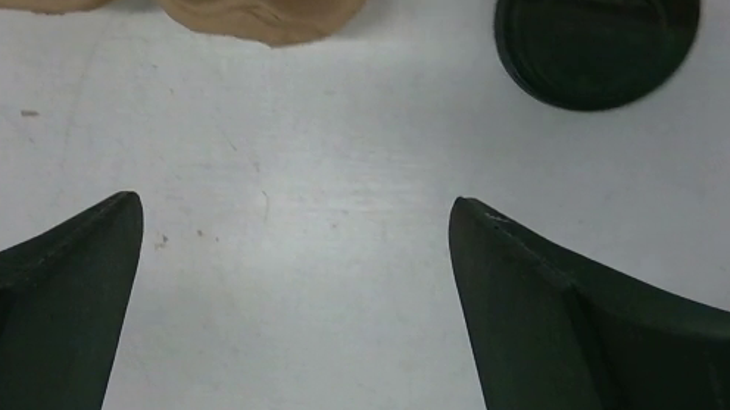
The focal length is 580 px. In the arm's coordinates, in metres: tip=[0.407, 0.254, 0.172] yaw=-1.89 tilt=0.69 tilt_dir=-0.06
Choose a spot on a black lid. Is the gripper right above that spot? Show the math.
Black lid: pixel (596, 19)
Going straight down, the gripper lands at: (364, 106)
Offset right in the picture ~ 0.108 m
Offset up in the picture ~ 0.047 m
Picture right, in the arm's axes = (cos(yaw), sin(yaw)) = (cos(-1.89), sin(-1.89)) = (-0.314, -0.949)
Picture up, in the arm's axes = (-sin(yaw), cos(yaw)) = (0.949, -0.314)
Move = offset right * picture right + offset up * picture up = 0.108 * (-0.314, -0.949) + 0.047 * (0.949, -0.314) = (0.011, -0.117) m
New position = tip + move = (0.407, 0.254) + (0.011, -0.117) = (0.418, 0.137) m
Distance to move = sqrt(0.011**2 + (-0.117)**2) = 0.118 m
Lined up (within 0.02 m)? 0.118 >= 0.02, so no
